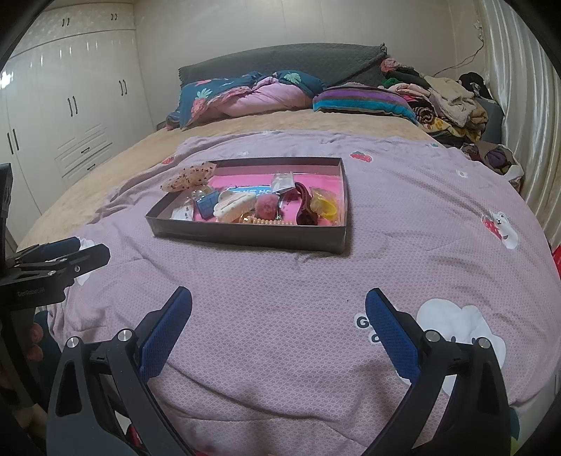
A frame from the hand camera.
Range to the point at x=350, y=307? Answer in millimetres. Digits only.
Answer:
195
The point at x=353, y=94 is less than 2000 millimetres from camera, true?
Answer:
Yep
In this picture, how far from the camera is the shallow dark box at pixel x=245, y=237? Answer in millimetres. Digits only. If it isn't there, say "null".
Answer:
269
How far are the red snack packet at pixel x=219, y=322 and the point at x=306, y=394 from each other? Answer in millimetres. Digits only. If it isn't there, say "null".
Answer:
null
